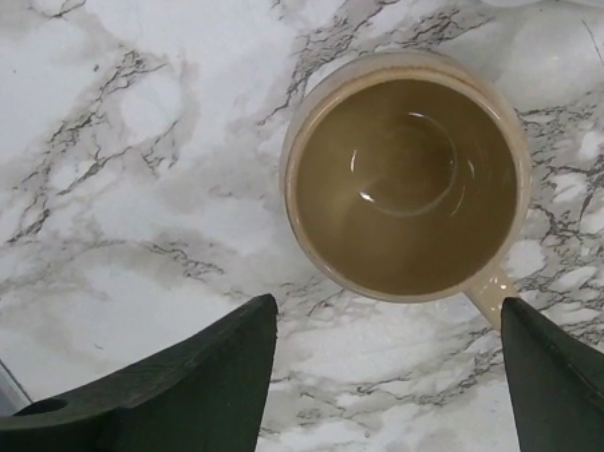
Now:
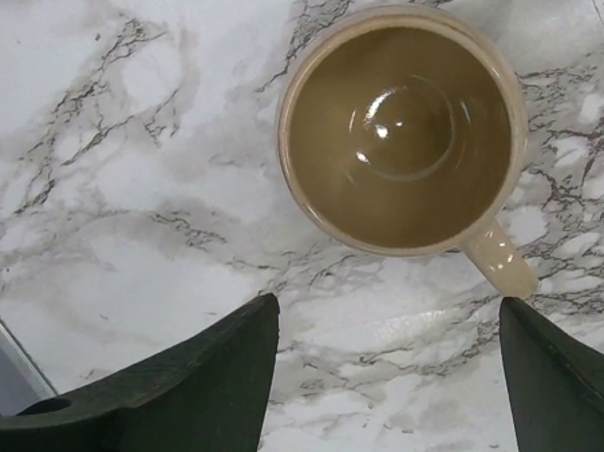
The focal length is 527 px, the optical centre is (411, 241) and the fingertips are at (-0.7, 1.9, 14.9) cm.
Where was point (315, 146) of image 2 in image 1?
[319, 189]
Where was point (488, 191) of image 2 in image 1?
[493, 234]
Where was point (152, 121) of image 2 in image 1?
[150, 152]
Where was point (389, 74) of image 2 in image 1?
[392, 114]
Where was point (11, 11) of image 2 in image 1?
[7, 40]
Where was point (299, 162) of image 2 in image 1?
[302, 201]
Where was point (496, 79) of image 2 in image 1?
[498, 124]
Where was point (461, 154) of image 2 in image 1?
[463, 191]
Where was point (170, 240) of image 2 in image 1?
[167, 270]
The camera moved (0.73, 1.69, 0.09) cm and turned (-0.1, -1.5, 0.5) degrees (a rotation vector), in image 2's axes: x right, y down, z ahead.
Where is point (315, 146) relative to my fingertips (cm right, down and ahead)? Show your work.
Match in image 1: (319, 189)
Lens distortion: small
Corrected for the turn = (319, 189) rotated by (0.1, 1.5, -0.5) degrees = (333, 189)
Parallax in y = 189 − 146 = 43 px
Pixels from centre = 189 − 241 = -52 px
Depth = (focal length × move down − pixels from centre × move ahead) / parallax = (527 × 1.69 − (-52) × 0.09) / 43 = (890.63 − (-4.68)) / 43 = 895.31 / 43 = 20.8 cm
Right of the camera = (x − centre x) × depth / focal length = (315 − 411) × 20.8 / 527 = -3.8 cm
Down from the camera = (y − centre y) × depth / focal length = (146 − 241) × 20.8 / 527 = -3.7 cm
From the fingertips = (right, down, depth) − fingertips = (-3.8, -3.7, 20.8) − (-0.7, 1.9, 14.9) = (-3.1, -5.6, 5.9) cm
Between the fingers? no
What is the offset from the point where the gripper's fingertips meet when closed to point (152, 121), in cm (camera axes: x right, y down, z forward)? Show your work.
Match in image 1: (150, 152)
Lens distortion: small
Corrected for the turn = (150, 152) rotated by (0.1, 1.5, -0.5) degrees = (166, 154)
Parallax in y = 154 − 121 = 33 px
Pixels from centre = 154 − 241 = -87 px
Depth = (focal length × move down − pixels from centre × move ahead) / parallax = (527 × 1.69 − (-87) × 0.09) / 33 = (890.63 − (-7.83)) / 33 = 898.46 / 33 = 27.2 cm
Right of the camera ≈ -13.5 cm
Down from the camera ≈ -6.3 cm
From the fingertips = (right, down, depth) − fingertips = (-13.5, -6.3, 27.2) − (-0.7, 1.9, 14.9) = (-12.8, -8.2, 12.3) cm
Between the fingers? no
